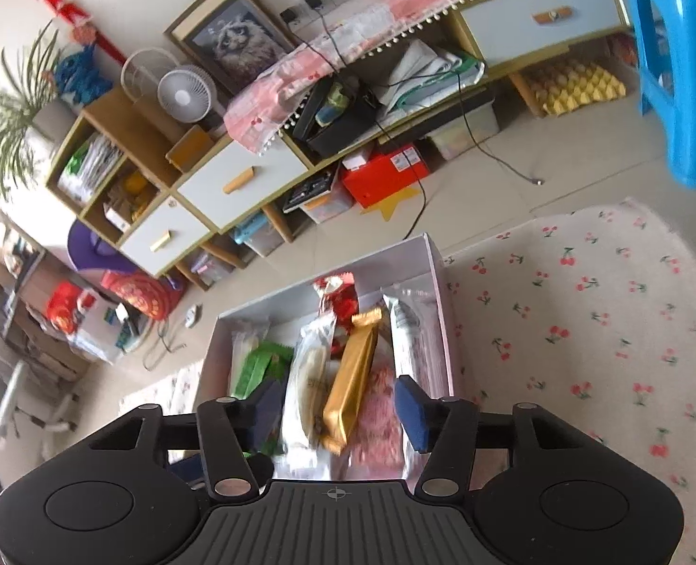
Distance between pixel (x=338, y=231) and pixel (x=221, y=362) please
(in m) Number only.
0.731
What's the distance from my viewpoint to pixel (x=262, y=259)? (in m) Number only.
1.211
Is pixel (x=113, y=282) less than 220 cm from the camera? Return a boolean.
true
